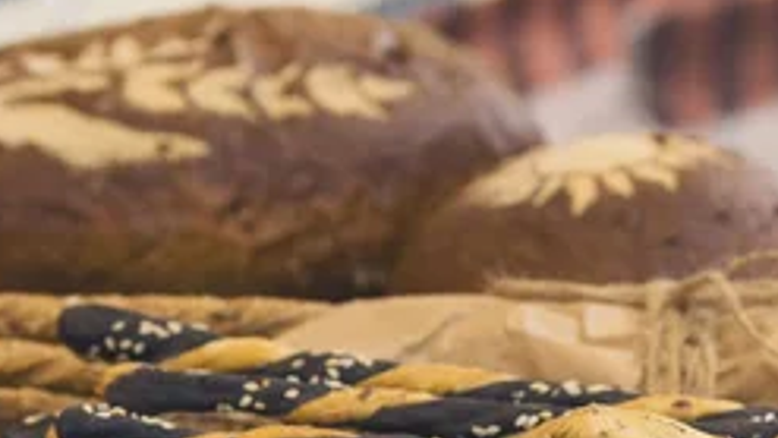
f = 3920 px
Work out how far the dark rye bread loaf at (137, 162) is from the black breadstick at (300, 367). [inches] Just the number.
7.0
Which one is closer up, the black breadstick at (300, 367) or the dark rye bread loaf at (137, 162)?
black breadstick
